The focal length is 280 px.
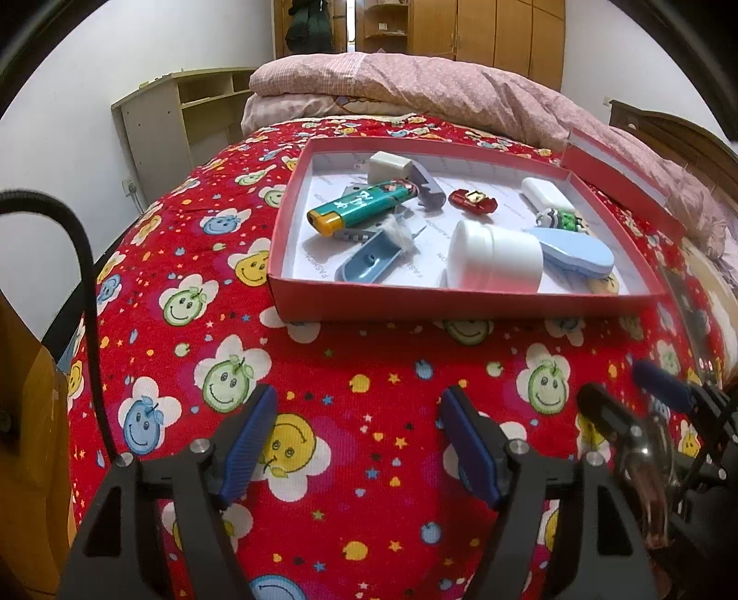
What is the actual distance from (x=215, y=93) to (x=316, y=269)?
67.12 inches

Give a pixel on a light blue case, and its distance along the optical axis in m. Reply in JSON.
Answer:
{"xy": [576, 251], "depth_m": 0.148}

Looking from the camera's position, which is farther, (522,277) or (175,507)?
(522,277)

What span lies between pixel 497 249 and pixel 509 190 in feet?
0.540

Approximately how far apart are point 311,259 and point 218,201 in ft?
0.398

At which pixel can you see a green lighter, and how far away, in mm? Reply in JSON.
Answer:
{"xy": [364, 203], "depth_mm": 164}

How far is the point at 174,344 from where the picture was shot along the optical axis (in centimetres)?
12.9

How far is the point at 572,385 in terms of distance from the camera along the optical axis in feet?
0.386

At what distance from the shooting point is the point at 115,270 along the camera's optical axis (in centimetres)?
16.5

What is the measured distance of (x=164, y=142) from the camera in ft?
2.828

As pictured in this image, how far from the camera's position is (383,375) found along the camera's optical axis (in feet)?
0.413

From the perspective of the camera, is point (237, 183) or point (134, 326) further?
point (237, 183)

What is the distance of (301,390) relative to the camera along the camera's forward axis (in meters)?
0.122

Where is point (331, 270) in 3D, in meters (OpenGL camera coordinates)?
(-0.014, 0.025, -0.157)

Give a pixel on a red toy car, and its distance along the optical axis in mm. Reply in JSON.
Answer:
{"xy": [473, 201], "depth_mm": 188}

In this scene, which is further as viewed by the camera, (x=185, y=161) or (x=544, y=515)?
(x=185, y=161)

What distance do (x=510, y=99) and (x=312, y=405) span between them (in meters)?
0.856

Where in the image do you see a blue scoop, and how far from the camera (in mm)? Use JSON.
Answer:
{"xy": [369, 263], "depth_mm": 153}

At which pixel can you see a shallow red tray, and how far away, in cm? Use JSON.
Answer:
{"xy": [461, 302], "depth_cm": 12.0}

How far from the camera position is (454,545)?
8.0 centimetres

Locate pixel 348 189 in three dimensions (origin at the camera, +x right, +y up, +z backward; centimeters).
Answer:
(-0.7, 9.6, -20.1)

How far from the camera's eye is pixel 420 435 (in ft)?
0.359
